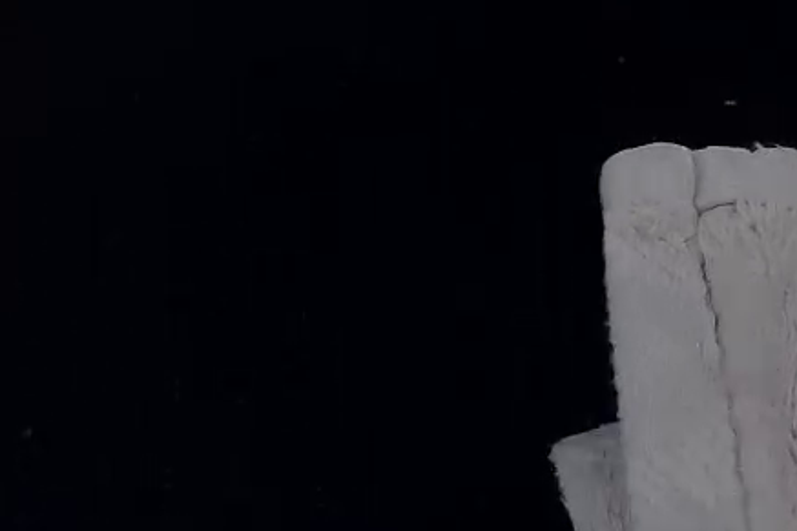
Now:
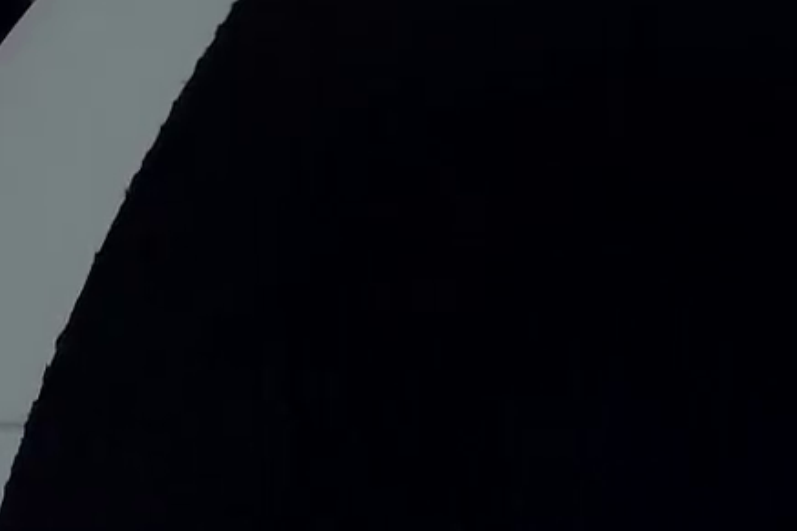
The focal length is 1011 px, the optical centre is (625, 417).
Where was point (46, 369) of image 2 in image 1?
out of view
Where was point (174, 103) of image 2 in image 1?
out of view
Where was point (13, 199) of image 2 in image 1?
out of view
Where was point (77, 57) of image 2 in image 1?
out of view
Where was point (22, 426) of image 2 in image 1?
out of view
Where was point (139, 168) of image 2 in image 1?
out of view
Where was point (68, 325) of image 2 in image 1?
out of view
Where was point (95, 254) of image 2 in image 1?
out of view
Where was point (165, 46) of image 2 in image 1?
out of view
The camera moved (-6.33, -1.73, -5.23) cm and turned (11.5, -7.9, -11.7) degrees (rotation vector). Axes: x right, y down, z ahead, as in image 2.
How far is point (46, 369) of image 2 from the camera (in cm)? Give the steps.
Match in image 1: out of view, so can't triangulate
Estimated depth: about 29.4 cm
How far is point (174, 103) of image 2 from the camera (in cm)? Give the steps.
Match in image 1: out of view, so can't triangulate
Estimated depth: about 38.5 cm
